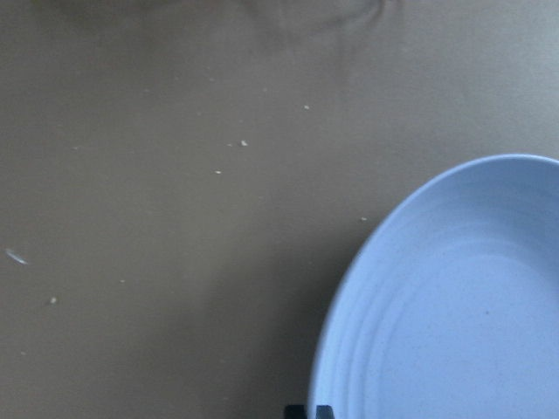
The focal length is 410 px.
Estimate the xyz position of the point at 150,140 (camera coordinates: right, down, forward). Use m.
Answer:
(-0.057, -0.031, 0.180)

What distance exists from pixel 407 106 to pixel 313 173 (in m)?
0.065

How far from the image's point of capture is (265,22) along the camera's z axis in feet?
0.648

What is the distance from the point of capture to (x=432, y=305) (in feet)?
0.628

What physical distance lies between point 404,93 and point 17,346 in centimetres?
21.2

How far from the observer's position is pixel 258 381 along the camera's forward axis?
0.601ft

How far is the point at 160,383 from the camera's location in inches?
6.82

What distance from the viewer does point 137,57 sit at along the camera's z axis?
18.1 cm

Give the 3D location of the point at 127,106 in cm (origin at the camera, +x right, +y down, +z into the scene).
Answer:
(-6.7, -4.7, 17.9)

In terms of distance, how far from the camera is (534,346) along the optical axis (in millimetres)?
205

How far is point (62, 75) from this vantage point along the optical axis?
17.3 cm

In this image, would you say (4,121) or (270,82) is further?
(270,82)

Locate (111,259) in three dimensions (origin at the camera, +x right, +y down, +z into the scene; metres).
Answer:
(-0.071, 0.020, 0.172)

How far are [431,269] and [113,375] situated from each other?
5.83 inches

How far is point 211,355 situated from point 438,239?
11.7 centimetres

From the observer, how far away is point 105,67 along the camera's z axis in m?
0.178

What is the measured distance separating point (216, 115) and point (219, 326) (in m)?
0.096

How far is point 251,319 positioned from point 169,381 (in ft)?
0.142

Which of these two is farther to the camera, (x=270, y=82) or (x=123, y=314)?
(x=270, y=82)

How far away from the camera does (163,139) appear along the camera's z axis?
181 mm
